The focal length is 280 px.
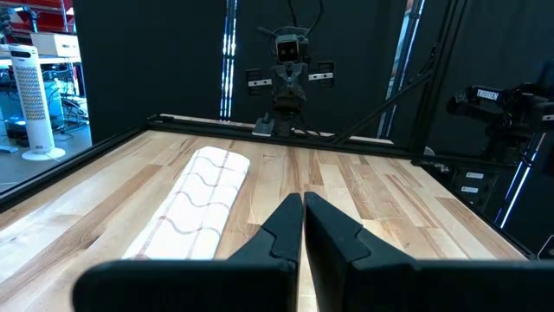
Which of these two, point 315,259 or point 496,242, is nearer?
point 315,259

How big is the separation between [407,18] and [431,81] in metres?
0.79

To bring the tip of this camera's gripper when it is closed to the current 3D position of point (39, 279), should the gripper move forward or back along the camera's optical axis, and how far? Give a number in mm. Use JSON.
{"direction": "forward", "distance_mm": 174}

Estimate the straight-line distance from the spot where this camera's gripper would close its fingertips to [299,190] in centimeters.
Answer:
43.2

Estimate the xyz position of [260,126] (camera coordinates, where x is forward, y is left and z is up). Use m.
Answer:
(0.856, 0.059, 0.101)

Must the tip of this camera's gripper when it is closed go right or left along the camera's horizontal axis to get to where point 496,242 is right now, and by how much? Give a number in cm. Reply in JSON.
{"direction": "right", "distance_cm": 33.9}

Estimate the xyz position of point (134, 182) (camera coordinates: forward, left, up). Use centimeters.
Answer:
(49.8, 25.8, -4.1)

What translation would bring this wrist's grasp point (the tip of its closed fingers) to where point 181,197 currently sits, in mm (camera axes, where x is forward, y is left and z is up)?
(291, 150, -35)

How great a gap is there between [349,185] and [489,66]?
4.104ft

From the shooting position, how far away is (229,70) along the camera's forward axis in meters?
1.47

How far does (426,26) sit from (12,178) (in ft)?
10.95

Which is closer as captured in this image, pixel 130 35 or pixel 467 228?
pixel 467 228

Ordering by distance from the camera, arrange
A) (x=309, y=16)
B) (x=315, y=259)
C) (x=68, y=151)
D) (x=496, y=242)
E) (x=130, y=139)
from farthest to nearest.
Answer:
1. (x=68, y=151)
2. (x=309, y=16)
3. (x=130, y=139)
4. (x=496, y=242)
5. (x=315, y=259)

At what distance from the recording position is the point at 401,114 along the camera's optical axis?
1.43m

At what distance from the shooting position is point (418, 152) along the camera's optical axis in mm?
766

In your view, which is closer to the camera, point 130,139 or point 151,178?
point 151,178

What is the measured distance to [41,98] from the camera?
273.8 cm

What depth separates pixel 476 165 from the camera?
2.568 ft

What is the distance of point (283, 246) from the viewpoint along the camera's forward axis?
0.06 meters

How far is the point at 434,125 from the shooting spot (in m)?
1.41

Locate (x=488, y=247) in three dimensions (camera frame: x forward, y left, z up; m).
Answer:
(0.430, -0.324, -0.136)

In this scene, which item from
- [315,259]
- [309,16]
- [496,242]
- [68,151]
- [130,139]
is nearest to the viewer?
[315,259]

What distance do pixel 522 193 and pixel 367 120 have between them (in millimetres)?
1660

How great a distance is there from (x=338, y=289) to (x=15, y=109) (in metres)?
4.46

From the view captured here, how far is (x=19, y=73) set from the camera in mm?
2573

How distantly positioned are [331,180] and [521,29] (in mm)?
1368

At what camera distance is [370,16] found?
4.294 ft
